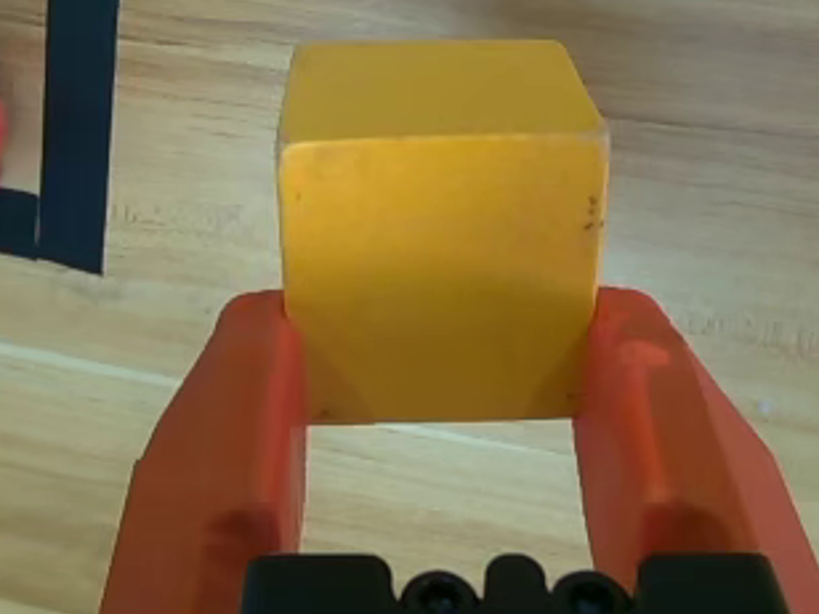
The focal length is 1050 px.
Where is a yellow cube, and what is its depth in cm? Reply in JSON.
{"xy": [440, 166], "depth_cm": 12.5}
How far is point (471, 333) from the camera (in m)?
0.14
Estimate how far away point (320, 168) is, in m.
0.13
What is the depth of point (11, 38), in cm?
28.1
